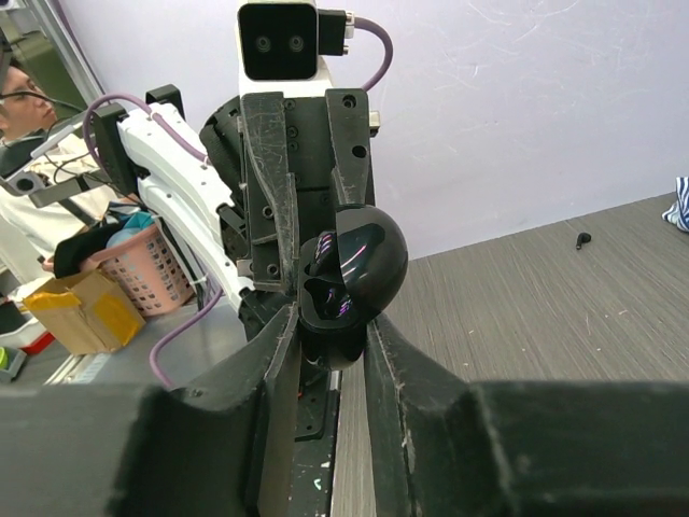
what is distance of the spot at pixel (255, 391) to the camera
[cm] Format: JSON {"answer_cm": 7.4}
what is distance of the spot at pixel (254, 60) to the camera
[cm] Format: JSON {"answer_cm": 22.9}
what is distance of the spot at pixel (248, 209) to the camera
[cm] Format: JSON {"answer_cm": 22.0}
what is distance of the spot at pixel (652, 210) to the camera
[cm] Format: JSON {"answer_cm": 61.5}
what is distance of the spot at pixel (171, 206) to the camera
[cm] Format: JSON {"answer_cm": 48.5}
